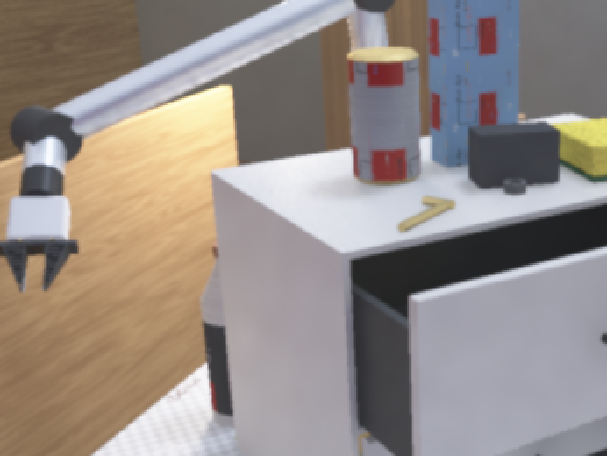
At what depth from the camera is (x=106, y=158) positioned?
1511mm

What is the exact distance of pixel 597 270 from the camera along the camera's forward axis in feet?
2.450

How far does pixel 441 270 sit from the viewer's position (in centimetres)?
105.4

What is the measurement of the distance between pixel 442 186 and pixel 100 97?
51.2cm

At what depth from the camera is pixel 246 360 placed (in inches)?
40.34

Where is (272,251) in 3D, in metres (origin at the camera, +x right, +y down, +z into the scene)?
(-0.027, 0.021, 0.896)

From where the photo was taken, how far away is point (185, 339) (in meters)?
1.747

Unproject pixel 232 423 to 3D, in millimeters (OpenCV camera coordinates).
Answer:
(-81, 225, 1155)

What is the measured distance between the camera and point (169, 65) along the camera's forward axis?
49.39 inches

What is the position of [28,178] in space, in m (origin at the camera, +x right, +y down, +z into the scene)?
(-0.313, -0.057, 1.190)

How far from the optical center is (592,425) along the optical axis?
91.2 cm

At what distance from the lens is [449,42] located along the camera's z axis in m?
0.945

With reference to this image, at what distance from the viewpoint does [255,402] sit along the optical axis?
1.024m
